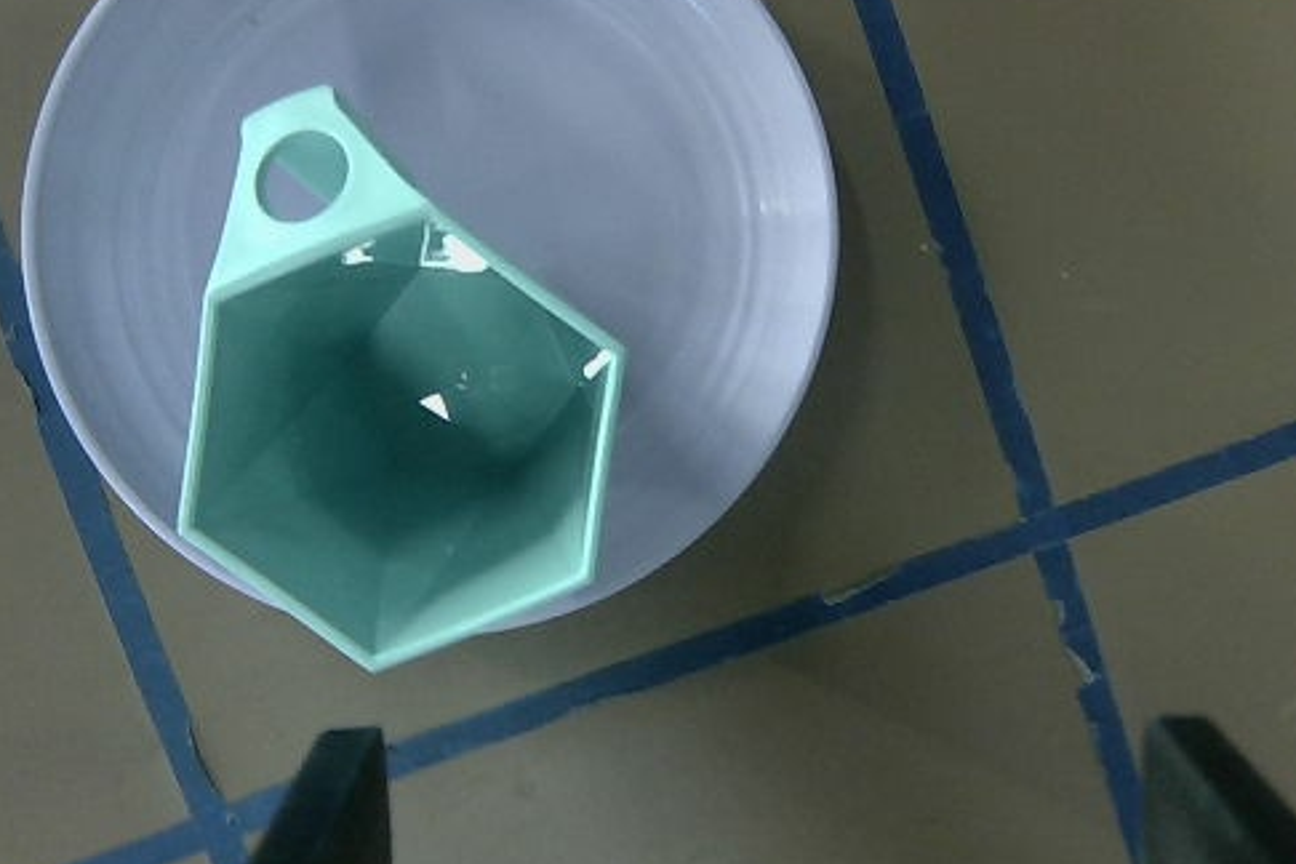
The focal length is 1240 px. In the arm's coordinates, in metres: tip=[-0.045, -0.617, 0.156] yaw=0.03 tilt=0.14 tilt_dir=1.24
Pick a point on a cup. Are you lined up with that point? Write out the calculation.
Cup: pixel (401, 452)
Going straight down, the gripper lands at: (687, 542)
Offset right in the image: about -0.074 m
Offset up in the image: about 0.023 m
Image right, in the arm's axes = (cos(yaw), sin(yaw)) = (cos(0.03), sin(0.03)) = (1.000, 0.030)
Image up, in the arm's axes = (-sin(yaw), cos(yaw)) = (-0.030, 1.000)
Move = offset right * image right + offset up * image up = -0.074 * (1.000, 0.030) + 0.023 * (-0.030, 1.000) = (-0.075, 0.021) m
Goal = tip + move = (-0.045, -0.617) + (-0.075, 0.021) = (-0.120, -0.596) m
Length of the move = sqrt((-0.075)^2 + 0.021^2) = 0.078 m
Lined up (within 0.02 m)? 0.078 >= 0.02, so no
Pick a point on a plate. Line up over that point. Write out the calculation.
Plate: pixel (654, 113)
Going straight down, the gripper lands at: (687, 542)
Offset right in the image: about -0.005 m
Offset up in the image: about 0.111 m
Image right, in the arm's axes = (cos(yaw), sin(yaw)) = (cos(0.03), sin(0.03)) = (1.000, 0.030)
Image up, in the arm's axes = (-sin(yaw), cos(yaw)) = (-0.030, 1.000)
Move = offset right * image right + offset up * image up = -0.005 * (1.000, 0.030) + 0.111 * (-0.030, 1.000) = (-0.008, 0.111) m
Goal = tip + move = (-0.045, -0.617) + (-0.008, 0.111) = (-0.053, -0.506) m
Length of the move = sqrt((-0.008)^2 + 0.111^2) = 0.111 m
Lined up to begin with (within 0.02 m)? 0.111 >= 0.02, so no
